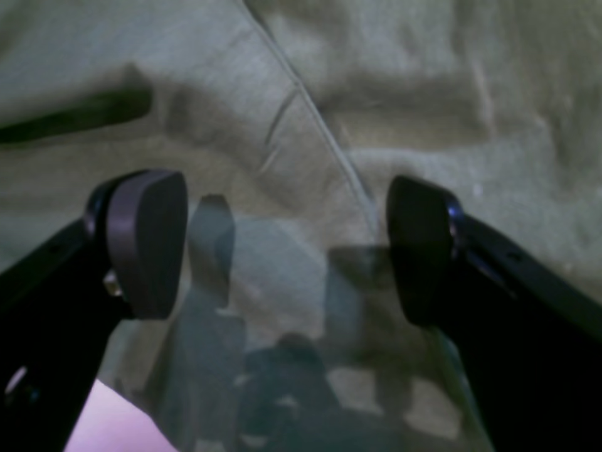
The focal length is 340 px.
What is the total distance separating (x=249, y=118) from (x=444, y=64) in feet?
0.197

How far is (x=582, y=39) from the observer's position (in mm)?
103

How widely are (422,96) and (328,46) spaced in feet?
0.108

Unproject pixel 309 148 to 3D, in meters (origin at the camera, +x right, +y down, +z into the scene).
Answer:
(0.002, -0.024, 0.109)

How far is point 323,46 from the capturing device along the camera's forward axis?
109 millimetres

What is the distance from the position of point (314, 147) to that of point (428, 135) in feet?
0.113

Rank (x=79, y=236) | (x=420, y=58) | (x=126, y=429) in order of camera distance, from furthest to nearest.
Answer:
(x=126, y=429), (x=420, y=58), (x=79, y=236)

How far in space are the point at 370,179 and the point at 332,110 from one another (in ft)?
0.083

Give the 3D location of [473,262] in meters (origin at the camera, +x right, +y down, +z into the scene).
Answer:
(0.033, 0.007, 0.068)

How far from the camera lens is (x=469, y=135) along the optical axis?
0.337ft

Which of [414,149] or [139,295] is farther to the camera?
[414,149]

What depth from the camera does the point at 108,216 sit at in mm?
68

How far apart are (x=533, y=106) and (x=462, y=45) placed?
0.026 meters

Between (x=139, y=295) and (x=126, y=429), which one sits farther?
(x=126, y=429)

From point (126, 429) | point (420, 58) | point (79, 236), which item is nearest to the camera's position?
point (79, 236)

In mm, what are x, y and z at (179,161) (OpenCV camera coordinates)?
(-46, -24, 127)

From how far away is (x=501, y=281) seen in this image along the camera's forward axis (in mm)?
64

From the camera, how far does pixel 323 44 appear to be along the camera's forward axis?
0.109m

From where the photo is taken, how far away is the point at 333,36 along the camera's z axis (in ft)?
0.353

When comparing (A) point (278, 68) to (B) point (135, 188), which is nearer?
(B) point (135, 188)

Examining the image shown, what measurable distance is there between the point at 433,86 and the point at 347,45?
0.028 meters

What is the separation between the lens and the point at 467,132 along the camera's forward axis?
4.05 inches

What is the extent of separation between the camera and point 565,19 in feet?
0.340
